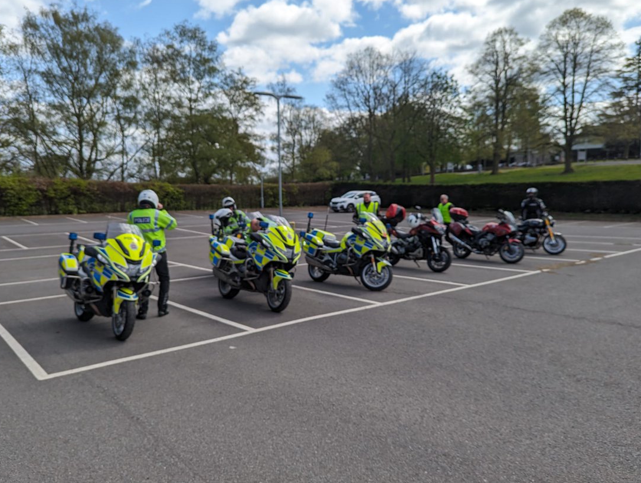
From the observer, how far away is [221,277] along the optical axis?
792cm

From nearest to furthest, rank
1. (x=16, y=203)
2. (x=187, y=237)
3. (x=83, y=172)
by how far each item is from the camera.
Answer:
(x=187, y=237), (x=16, y=203), (x=83, y=172)

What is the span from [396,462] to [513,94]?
1924 inches

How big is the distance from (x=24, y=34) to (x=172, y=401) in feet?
126

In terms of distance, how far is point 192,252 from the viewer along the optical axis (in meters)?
14.4

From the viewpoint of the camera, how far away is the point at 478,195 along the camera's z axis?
3298 cm

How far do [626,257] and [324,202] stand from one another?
33.4 metres

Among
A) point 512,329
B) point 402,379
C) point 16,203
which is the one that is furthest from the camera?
point 16,203

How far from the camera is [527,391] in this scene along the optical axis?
13.7 feet

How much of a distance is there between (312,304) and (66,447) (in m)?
4.63

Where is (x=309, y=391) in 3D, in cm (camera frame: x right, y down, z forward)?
(-9, 124, 418)

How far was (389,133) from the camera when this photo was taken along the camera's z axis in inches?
1959

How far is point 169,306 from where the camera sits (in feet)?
24.6

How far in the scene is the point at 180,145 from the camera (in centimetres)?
4045

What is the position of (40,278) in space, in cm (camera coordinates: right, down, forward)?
(-563, 74, 1008)

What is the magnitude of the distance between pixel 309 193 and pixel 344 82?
1189cm

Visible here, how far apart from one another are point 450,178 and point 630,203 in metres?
34.0

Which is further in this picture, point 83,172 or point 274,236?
point 83,172

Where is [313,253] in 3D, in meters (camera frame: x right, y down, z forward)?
(-0.14, 0.22, 9.38)

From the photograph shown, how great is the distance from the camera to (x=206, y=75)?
137 feet

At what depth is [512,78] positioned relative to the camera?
45582 mm

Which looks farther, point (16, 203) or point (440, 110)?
point (440, 110)

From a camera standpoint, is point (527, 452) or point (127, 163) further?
point (127, 163)
